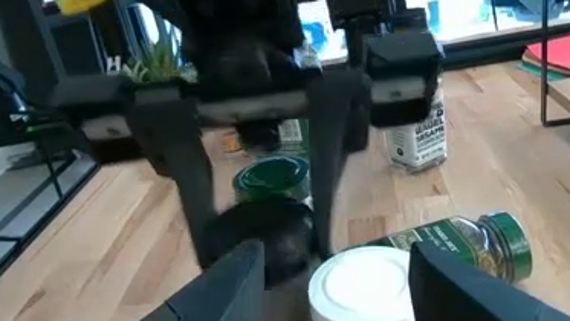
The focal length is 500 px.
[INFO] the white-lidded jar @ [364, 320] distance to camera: 16.2 cm
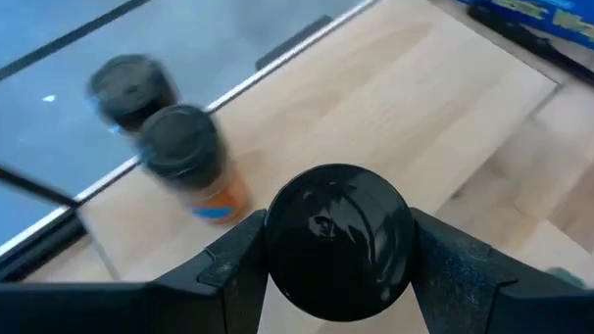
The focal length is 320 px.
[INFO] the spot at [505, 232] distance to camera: 28.2 cm
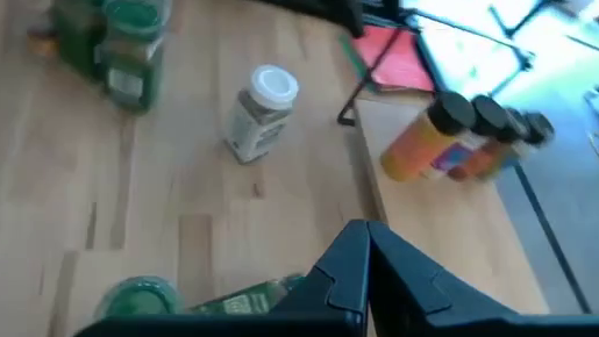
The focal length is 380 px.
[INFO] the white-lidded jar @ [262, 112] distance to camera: 35.8 cm
